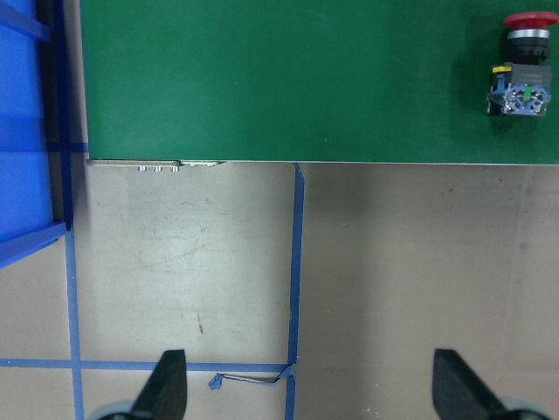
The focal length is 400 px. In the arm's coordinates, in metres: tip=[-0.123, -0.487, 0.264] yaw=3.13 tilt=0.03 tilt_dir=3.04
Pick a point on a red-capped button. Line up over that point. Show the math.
Red-capped button: pixel (530, 19)
Going straight down, the gripper lands at: (287, 236)
Gap right in the image ≈ 0.193 m
Gap up in the image ≈ 0.186 m
Image right, in the arm's axes = (cos(yaw), sin(yaw)) = (cos(3.13), sin(3.13)) = (-1.000, 0.012)
Image up, in the arm's axes = (-sin(yaw), cos(yaw)) = (-0.012, -1.000)
Move = gap right · image right + gap up · image up = 0.193 · (-1.000, 0.012) + 0.186 · (-0.012, -1.000) = (-0.195, -0.184) m
Target = tip + move = (-0.123, -0.487) + (-0.195, -0.184) = (-0.318, -0.671) m
Length of the move = √((-0.195)² + (-0.184)²) = 0.268 m
Lined up before moving (within 0.02 m)? 0.268 ≥ 0.02, so no
